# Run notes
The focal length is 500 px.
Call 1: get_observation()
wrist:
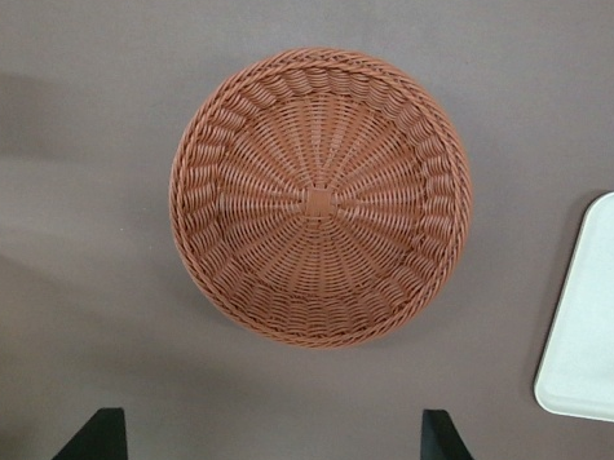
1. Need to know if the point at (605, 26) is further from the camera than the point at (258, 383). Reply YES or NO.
NO
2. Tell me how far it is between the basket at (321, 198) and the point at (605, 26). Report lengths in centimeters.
Roughly 32.7 centimeters.
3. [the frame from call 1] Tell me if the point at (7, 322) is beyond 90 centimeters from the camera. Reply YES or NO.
NO
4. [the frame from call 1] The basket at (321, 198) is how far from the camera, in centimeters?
It's 52.6 centimeters away.
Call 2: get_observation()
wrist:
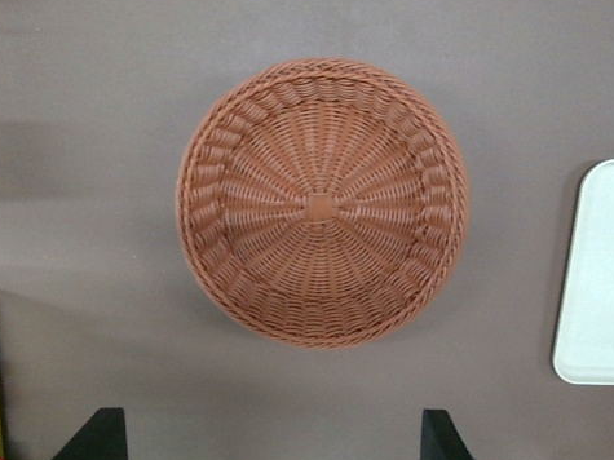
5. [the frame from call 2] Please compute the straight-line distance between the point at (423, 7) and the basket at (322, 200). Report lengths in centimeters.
22.1 centimeters
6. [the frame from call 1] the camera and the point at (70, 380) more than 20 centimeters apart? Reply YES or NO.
YES
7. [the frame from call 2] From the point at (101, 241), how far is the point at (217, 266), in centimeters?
Looks like 14.5 centimeters.
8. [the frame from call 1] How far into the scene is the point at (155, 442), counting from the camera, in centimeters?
61.4 centimeters or so.
